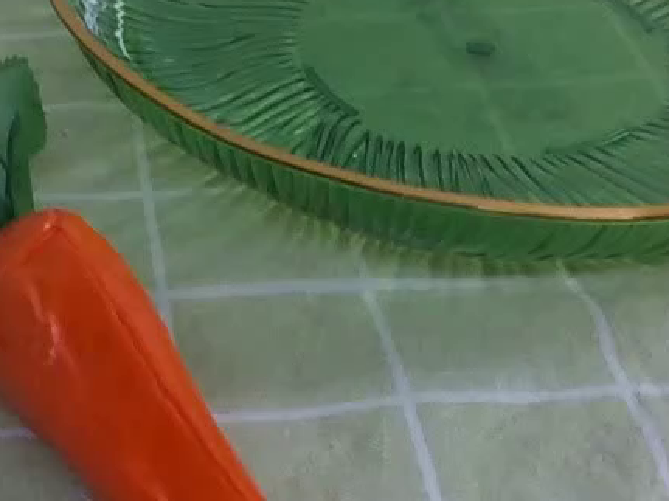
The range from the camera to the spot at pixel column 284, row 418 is 11.6 inches.
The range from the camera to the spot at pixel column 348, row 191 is 11.9 inches.
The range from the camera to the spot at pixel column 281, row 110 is 14.9 inches.
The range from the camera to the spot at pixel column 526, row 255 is 12.6 inches.
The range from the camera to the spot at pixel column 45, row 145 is 14.2 inches.
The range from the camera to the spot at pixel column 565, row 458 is 11.6 inches.
